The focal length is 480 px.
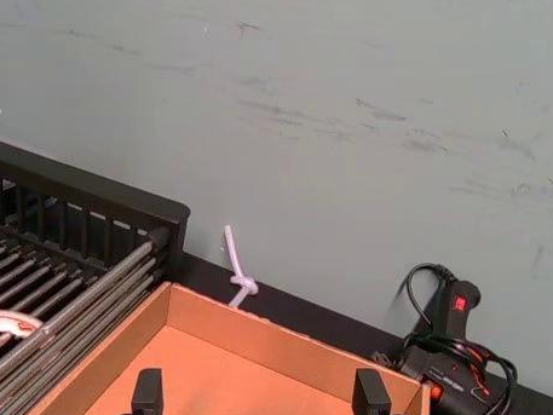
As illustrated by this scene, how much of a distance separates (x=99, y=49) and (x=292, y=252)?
259 mm

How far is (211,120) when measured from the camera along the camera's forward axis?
1.398ft

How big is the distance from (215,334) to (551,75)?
0.968ft

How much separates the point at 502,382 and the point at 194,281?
0.893 feet

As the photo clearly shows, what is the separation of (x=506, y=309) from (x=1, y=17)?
1.779 feet

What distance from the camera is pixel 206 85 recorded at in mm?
416

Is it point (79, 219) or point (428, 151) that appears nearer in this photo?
point (428, 151)

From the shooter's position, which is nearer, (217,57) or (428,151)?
(428,151)

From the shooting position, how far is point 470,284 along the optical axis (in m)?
0.39

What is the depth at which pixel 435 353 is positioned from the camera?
1.130 ft

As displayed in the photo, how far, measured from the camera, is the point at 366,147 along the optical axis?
0.39 m

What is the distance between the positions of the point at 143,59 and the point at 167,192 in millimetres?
125

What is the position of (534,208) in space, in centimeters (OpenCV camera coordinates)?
(19.2, 0.2, 36.9)

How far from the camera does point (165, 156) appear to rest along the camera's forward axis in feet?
1.49

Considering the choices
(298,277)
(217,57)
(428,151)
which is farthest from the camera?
(298,277)

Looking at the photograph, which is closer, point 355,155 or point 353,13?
point 353,13

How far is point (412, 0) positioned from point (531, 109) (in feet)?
0.37

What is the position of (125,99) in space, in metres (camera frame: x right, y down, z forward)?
(-0.143, -0.102, 0.449)

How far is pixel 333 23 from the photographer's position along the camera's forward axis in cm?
36.8

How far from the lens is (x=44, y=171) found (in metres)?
0.38

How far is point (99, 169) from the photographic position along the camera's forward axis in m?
0.49

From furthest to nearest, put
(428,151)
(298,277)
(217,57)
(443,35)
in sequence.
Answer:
(298,277), (217,57), (428,151), (443,35)

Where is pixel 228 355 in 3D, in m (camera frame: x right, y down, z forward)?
(-0.037, 0.112, 0.354)
